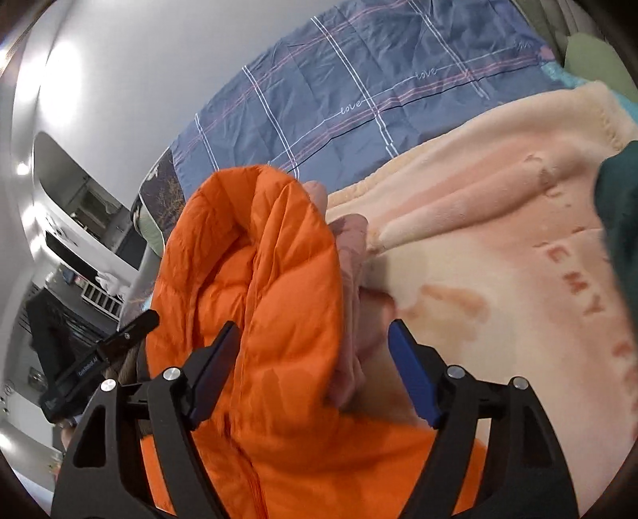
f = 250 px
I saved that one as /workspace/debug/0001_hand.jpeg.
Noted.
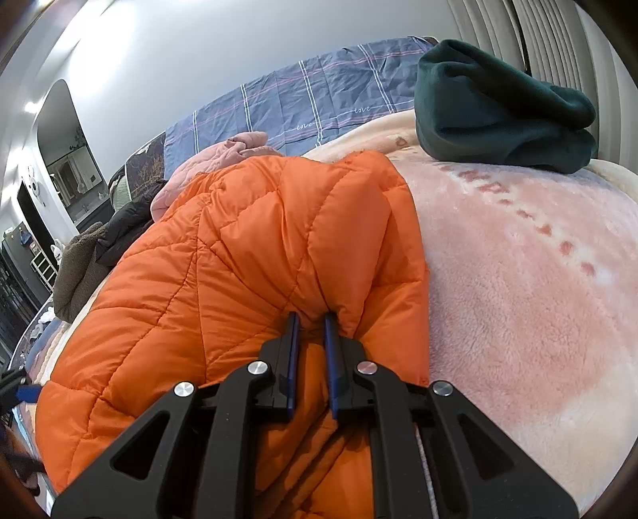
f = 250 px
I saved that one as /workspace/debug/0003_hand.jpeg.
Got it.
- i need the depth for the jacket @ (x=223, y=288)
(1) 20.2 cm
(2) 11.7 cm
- (2)
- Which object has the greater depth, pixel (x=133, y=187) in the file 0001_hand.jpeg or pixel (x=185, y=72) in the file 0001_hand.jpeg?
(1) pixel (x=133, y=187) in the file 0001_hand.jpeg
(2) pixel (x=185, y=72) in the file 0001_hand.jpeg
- (1)
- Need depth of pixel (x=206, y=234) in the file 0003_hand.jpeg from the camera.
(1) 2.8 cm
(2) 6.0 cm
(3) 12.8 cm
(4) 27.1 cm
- (3)
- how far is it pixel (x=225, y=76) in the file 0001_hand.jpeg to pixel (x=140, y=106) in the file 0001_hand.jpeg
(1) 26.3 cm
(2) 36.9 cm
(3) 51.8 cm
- (3)
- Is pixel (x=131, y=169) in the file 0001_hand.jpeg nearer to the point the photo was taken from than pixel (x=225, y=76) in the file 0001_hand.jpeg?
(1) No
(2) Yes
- (1)
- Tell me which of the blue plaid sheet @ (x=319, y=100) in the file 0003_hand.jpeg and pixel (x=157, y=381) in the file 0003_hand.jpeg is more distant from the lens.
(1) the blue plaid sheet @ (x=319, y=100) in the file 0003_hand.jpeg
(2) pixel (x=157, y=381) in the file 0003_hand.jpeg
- (1)
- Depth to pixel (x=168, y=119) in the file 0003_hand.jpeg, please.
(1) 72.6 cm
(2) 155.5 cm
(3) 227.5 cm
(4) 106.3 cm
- (4)
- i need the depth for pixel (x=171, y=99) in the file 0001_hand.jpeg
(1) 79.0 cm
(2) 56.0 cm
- (1)
